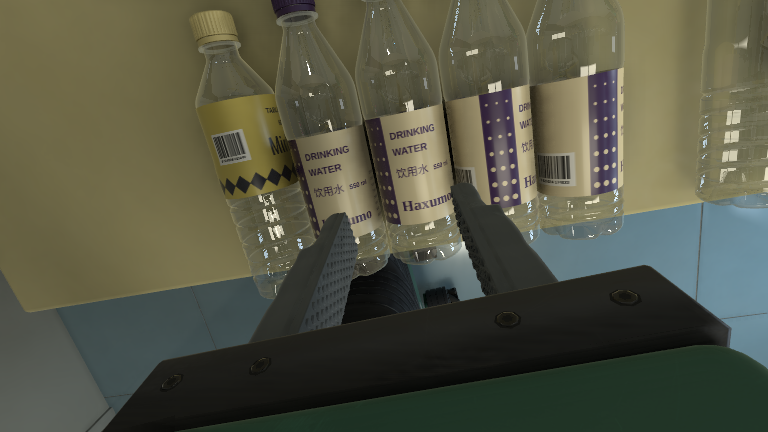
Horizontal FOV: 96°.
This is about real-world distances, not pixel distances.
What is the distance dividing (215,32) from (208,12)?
13 mm

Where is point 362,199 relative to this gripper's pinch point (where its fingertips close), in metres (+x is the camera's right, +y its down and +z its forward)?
(-0.027, -0.015, 0.094)

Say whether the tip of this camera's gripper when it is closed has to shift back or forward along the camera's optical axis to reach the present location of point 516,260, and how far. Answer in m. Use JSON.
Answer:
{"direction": "back", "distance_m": 0.085}

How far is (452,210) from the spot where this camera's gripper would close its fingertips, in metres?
0.108

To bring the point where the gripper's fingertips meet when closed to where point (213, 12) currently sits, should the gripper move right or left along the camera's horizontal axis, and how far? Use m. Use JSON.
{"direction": "left", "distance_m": 0.134}

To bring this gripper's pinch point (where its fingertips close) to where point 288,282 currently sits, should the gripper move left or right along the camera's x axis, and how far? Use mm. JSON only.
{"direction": "left", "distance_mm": 44}

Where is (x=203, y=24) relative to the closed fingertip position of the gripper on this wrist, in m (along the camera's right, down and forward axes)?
(-0.142, -0.142, 0.070)

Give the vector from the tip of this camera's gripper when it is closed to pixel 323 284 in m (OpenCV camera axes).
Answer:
(-0.032, 0.023, -0.058)

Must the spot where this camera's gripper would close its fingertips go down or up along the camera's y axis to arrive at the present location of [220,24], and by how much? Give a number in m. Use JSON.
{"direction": "up", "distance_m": 0.143}

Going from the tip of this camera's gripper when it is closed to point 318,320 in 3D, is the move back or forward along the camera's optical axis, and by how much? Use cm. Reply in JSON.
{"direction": "back", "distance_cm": 7.1}

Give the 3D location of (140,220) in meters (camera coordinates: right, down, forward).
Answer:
(-0.249, 0.005, 0.357)

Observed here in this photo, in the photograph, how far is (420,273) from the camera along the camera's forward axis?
4.138 ft

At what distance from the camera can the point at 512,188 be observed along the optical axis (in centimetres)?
26.2

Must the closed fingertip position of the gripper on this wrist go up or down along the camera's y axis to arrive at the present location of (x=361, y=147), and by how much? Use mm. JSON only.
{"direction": "up", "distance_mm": 56}

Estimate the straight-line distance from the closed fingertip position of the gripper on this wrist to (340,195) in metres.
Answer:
0.098

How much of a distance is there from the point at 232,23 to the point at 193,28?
28mm

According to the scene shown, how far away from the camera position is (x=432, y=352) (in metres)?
0.063

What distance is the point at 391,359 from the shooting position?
64 mm

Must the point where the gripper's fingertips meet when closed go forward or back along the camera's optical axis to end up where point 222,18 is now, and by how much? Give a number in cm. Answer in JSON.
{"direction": "forward", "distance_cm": 7.3}

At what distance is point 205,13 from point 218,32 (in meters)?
0.014
